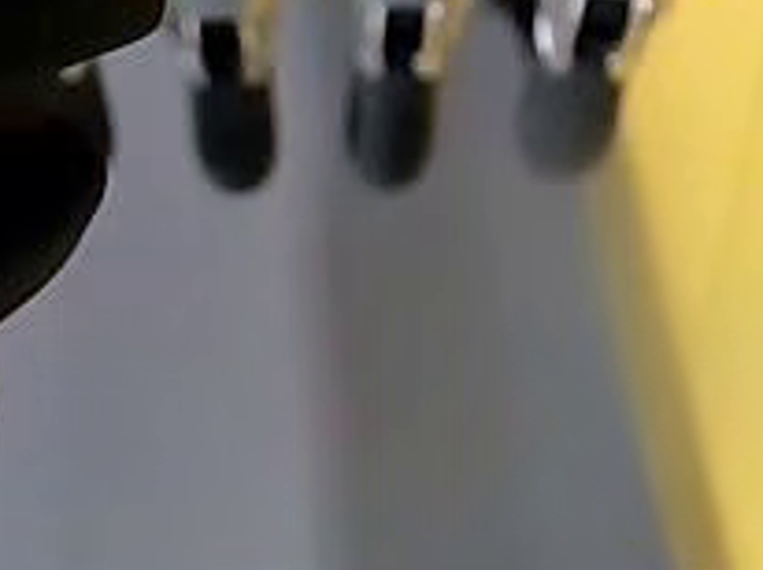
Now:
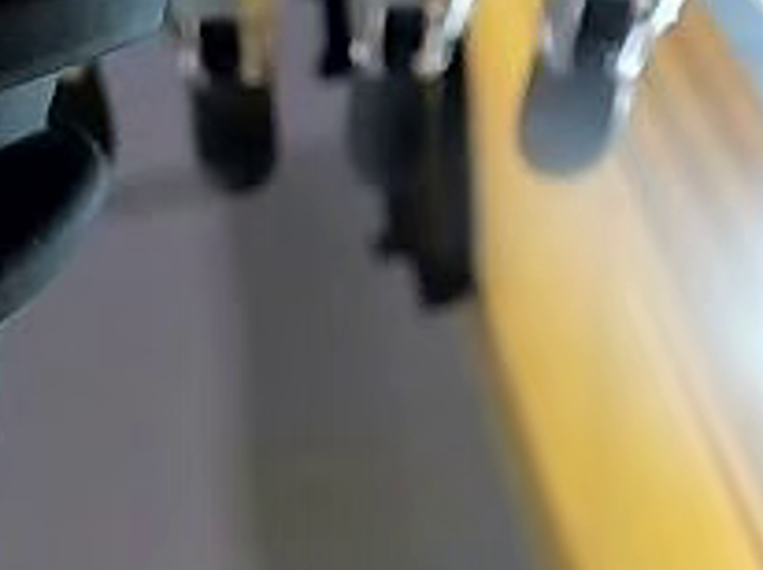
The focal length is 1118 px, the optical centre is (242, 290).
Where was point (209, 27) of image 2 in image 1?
on the gripper
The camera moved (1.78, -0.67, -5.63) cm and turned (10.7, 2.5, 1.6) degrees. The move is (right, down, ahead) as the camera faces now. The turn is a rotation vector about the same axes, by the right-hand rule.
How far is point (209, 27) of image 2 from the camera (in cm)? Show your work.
Same point in image 1: it moves with the camera, so can't triangulate
Estimated depth: about 14.8 cm
